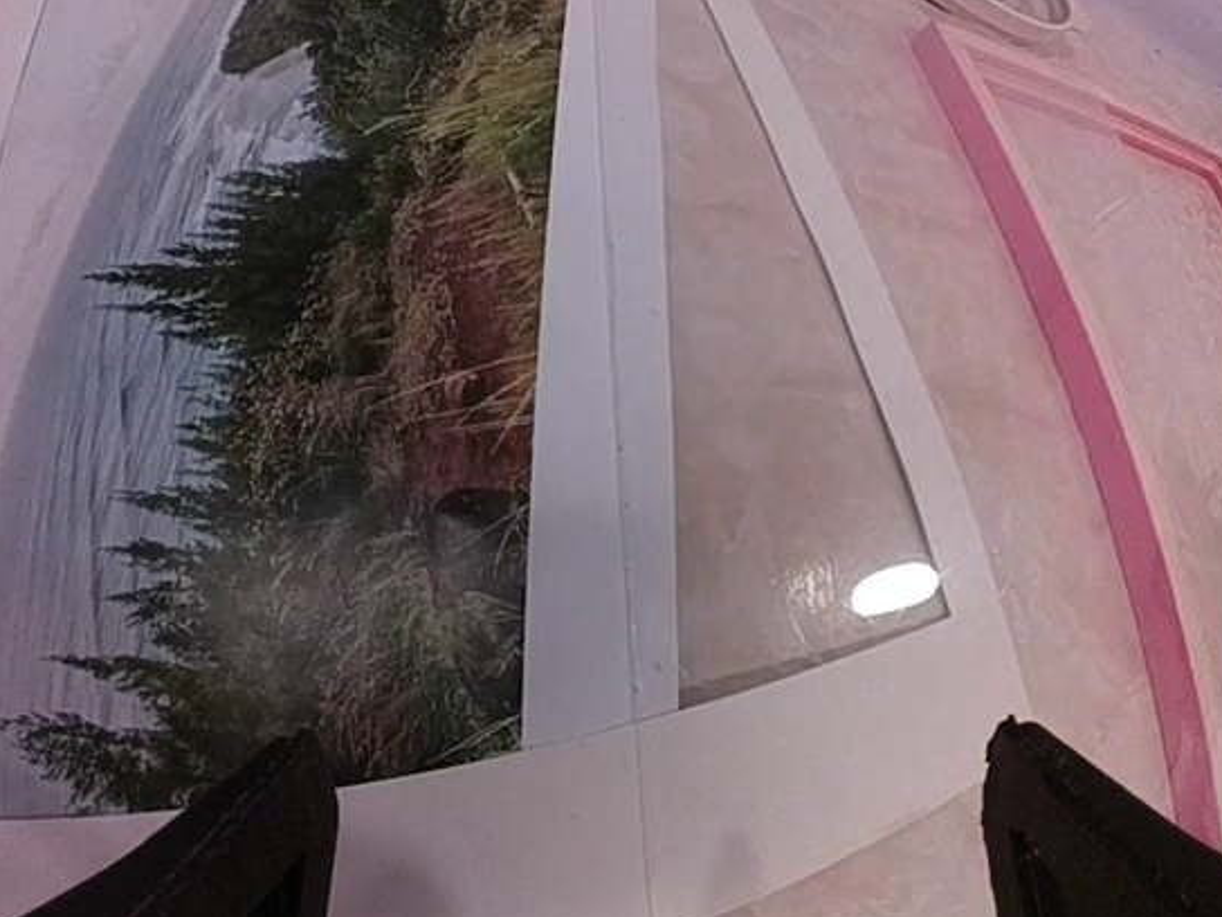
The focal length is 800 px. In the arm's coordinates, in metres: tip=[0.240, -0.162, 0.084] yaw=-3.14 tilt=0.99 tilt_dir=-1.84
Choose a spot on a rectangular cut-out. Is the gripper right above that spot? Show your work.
Rectangular cut-out: pixel (789, 783)
Where the gripper would land: (522, 779)
Gap right in the picture: about 0.067 m
Gap up in the picture: about -0.003 m
Picture right, in the arm's axes = (cos(yaw), sin(yaw)) = (cos(-3.14), sin(-3.14)) = (-1.000, -0.002)
Picture up, in the arm's axes = (-sin(yaw), cos(yaw)) = (0.002, -1.000)
Move = gap right * picture right + gap up * picture up = 0.067 * (-1.000, -0.002) + (-0.003) * (0.002, -1.000) = (-0.067, 0.003) m
Target = tip + move = (0.240, -0.162) + (-0.067, 0.003) = (0.173, -0.159) m
Length of the move = sqrt((-0.067)^2 + 0.003^2) = 0.067 m
Lined up (within 0.02 m)? 0.067 >= 0.02, so no
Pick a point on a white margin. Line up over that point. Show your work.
White margin: pixel (603, 369)
Where the gripper would land: (522, 779)
Gap right in the picture: about 0.017 m
Gap up in the picture: about 0.102 m
Picture right, in the arm's axes = (cos(yaw), sin(yaw)) = (cos(-3.14), sin(-3.14)) = (-1.000, -0.002)
Picture up, in the arm's axes = (-sin(yaw), cos(yaw)) = (0.002, -1.000)
Move = gap right * picture right + gap up * picture up = 0.017 * (-1.000, -0.002) + 0.102 * (0.002, -1.000) = (-0.017, -0.102) m
Target = tip + move = (0.240, -0.162) + (-0.017, -0.102) = (0.223, -0.264) m
Length of the move = sqrt((-0.017)^2 + (-0.102)^2) = 0.103 m
Already lined up (within 0.02 m)? 0.103 >= 0.02, so no
